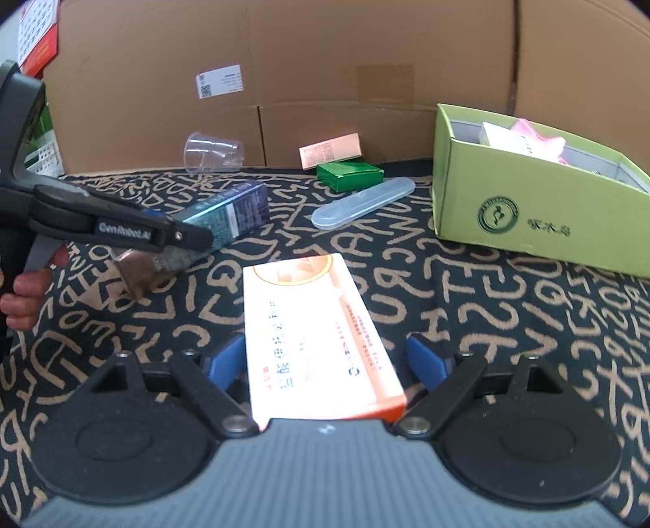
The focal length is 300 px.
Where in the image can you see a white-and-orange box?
(317,333)

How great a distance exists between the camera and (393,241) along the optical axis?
8.80 inches

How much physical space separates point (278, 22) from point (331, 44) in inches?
2.57

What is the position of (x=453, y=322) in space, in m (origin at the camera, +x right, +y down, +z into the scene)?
(0.070, 0.031, 0.157)

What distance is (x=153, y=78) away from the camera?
1.005 ft

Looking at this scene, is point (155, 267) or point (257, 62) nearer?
point (155, 267)

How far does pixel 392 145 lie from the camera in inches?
11.94

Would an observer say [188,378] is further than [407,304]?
No

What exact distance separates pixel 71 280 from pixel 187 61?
0.953 feet

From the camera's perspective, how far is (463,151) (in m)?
0.171

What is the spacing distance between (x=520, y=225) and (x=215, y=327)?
217 millimetres

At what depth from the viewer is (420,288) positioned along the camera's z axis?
0.181 meters

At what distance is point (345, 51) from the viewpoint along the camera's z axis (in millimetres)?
250

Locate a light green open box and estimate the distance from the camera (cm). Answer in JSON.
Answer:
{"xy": [540, 191], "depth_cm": 16.6}

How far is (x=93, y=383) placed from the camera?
6.4cm

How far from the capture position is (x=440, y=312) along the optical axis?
163 millimetres

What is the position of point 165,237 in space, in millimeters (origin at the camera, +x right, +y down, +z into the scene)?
(-101, -18, 167)

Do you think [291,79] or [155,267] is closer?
[155,267]

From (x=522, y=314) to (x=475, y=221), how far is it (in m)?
0.076
